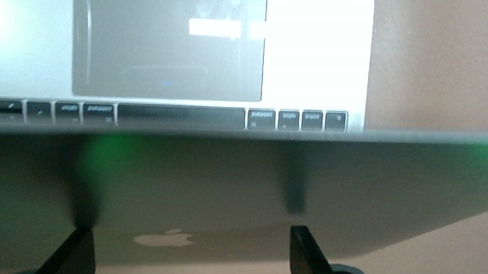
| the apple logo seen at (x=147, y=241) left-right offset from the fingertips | left by 4.0 cm |
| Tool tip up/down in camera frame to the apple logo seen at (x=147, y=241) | down |
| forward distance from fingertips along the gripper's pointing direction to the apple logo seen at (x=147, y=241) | 8.0 cm |
